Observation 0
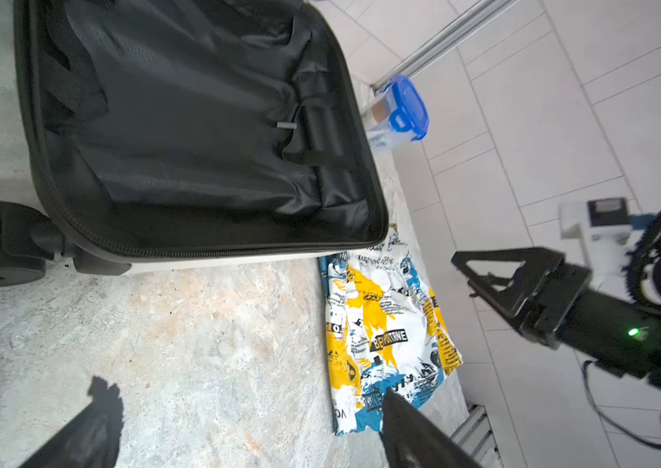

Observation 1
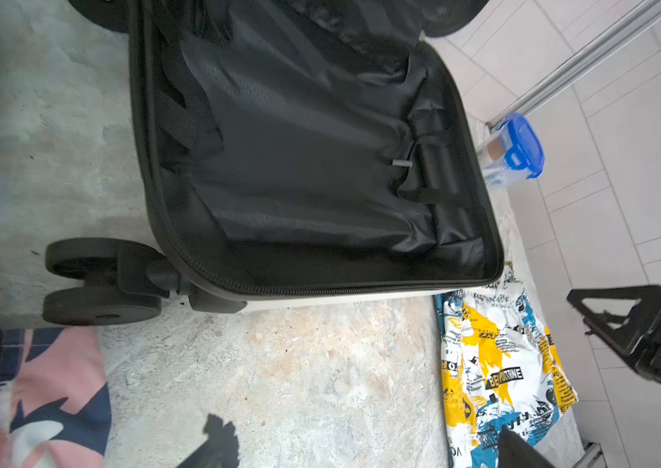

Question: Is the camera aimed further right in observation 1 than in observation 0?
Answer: no

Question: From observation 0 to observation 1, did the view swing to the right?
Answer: no

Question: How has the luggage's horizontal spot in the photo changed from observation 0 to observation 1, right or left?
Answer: right

